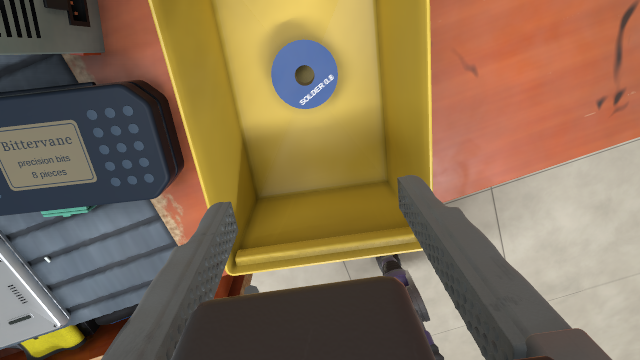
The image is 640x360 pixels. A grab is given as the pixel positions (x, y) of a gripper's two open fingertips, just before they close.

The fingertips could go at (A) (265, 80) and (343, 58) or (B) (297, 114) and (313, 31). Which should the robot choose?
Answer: A

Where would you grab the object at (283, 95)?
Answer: [[266, 87], [344, 61]]

